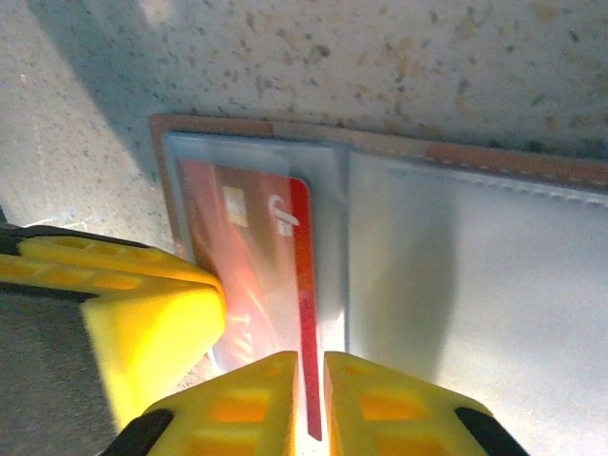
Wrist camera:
camera to pixel 305,243 longer than camera to pixel 481,133?
[A] Yes
[B] No
Answer:
A
camera to pixel 55,418 longer than camera to pixel 494,171?
[A] Yes
[B] No
Answer:
A
distance pixel 494,171 and pixel 55,418
[A] 2.8 inches
[B] 4.2 inches
Answer:
B
Let me know whether pixel 593,396 is farther from the camera than 4.2 inches.
[A] Yes
[B] No
Answer:
B
Please determine how far apart pixel 44,317 and pixel 481,133 are.
[A] 7.2 inches
[B] 3.8 inches
[C] 2.0 inches
Answer:
B
Range to pixel 44,317?
[A] 3.2 inches
[B] 1.9 inches
Answer:
A
